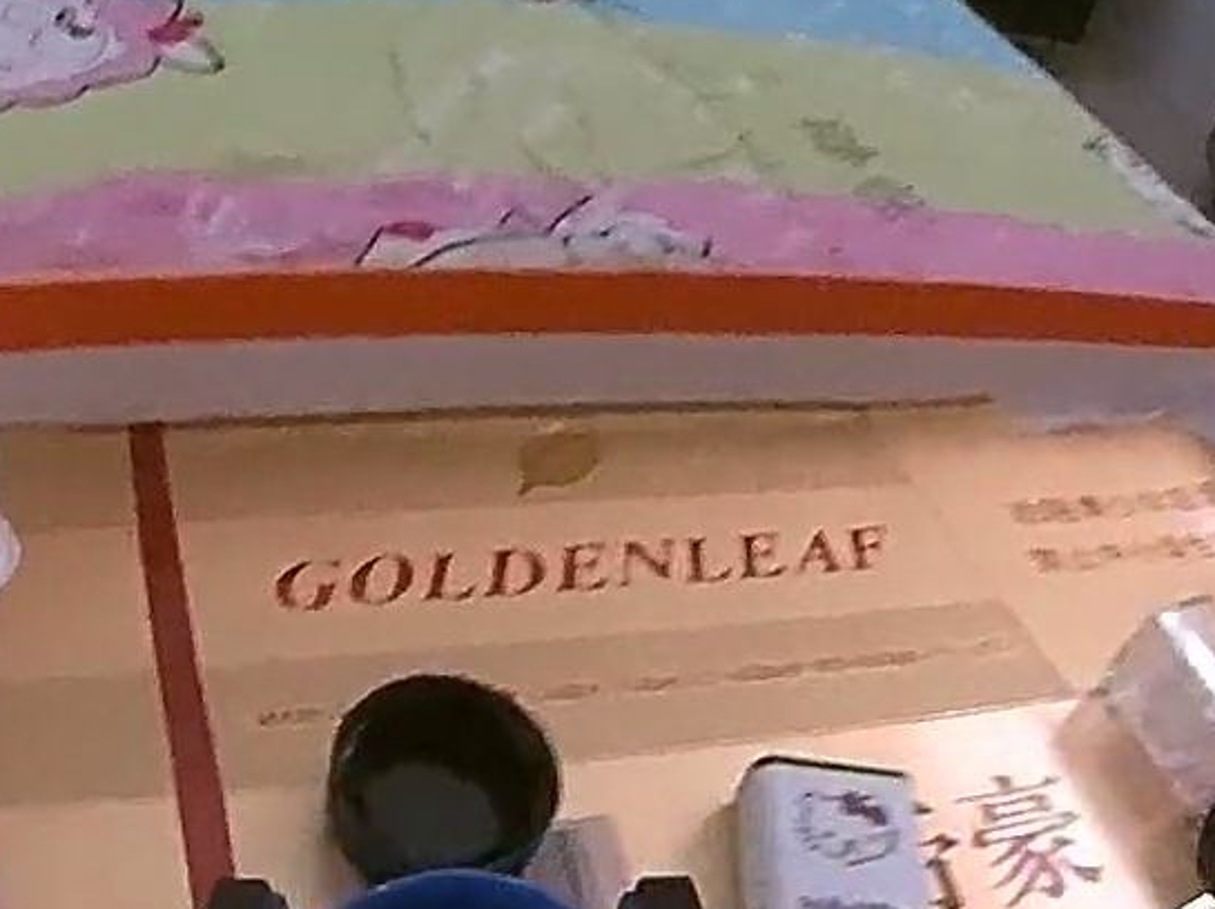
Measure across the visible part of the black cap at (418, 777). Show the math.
Actual size ~ 3.1 cm
Opposite edges: (326, 786), (559, 765)
Size in pixels = sqrt((559 - 326)**2 + (786 - 765)**2) = 234 px
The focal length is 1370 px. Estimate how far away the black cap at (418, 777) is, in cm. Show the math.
Depth = focal length * actual size / size in pixels = 1370 * 3.1 / 234 = 18.1 cm
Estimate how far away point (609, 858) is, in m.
0.186
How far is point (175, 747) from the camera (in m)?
0.189
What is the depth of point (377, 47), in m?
0.388
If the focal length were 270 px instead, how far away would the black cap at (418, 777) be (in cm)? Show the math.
Depth = focal length * actual size / size in pixels = 270 * 3.1 / 234 = 3.6 cm
